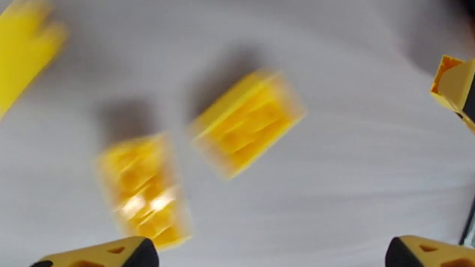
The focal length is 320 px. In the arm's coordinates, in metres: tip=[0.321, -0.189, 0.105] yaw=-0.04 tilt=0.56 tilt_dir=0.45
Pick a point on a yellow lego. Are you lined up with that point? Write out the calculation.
Yellow lego: at (248, 118)
Going straight down, the gripper lands at: (182, 162)
Gap right in the picture ≈ 0.030 m
Gap up in the picture ≈ 0.027 m
Picture right, in the arm's axes = (cos(yaw), sin(yaw)) = (cos(-0.04), sin(-0.04)) = (0.999, -0.040)
Picture up, in the arm's axes = (-sin(yaw), cos(yaw)) = (0.040, 0.999)
Move = gap right * picture right + gap up * picture up = 0.030 * (0.999, -0.040) + 0.027 * (0.040, 0.999) = (0.031, 0.026) m
Target = tip + move = (0.321, -0.189) + (0.031, 0.026) = (0.352, -0.163) m
Length of the move = sqrt(0.031^2 + 0.026^2) = 0.040 m
Lined up (within 0.02 m)? 0.040 >= 0.02, so no
